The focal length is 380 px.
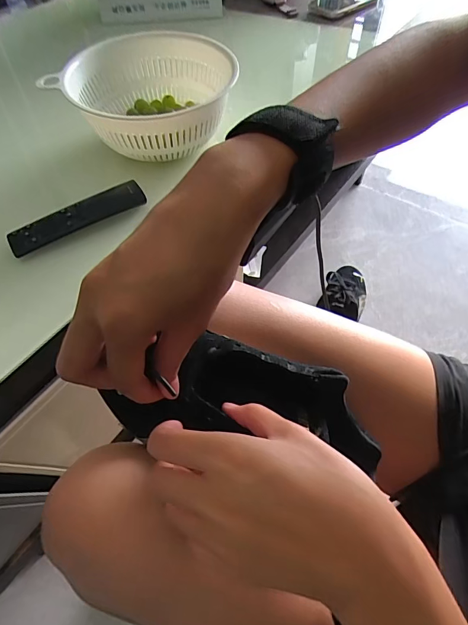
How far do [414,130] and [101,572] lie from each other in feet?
1.148

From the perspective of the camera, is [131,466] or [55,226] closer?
[131,466]

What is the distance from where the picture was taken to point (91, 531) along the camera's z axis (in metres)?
0.229

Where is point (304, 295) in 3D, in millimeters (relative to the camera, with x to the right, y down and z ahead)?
(168, -42, 924)

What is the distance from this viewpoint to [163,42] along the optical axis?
1.653 feet

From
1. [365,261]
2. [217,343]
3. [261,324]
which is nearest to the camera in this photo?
[217,343]

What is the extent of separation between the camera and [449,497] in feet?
1.086

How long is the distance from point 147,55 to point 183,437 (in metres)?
0.525

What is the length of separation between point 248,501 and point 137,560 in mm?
96

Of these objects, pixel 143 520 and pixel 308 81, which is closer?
pixel 143 520

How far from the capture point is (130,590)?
0.234 m

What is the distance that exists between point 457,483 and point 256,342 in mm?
211

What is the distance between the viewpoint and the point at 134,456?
251mm

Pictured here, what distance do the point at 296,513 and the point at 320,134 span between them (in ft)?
0.584

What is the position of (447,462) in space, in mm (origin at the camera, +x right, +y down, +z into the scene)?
(193, 135, 349)

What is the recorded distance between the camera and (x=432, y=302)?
93.4 cm

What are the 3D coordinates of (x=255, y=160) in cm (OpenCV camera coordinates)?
(1.1, -7.5, 19.0)

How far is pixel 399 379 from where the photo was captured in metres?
0.350

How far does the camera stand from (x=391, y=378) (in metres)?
0.347

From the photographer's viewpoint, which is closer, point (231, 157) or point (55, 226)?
point (231, 157)

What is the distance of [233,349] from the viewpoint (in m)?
0.274

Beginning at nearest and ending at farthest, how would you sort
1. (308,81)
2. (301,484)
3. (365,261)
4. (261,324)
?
(301,484), (261,324), (365,261), (308,81)

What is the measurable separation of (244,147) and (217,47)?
0.371m
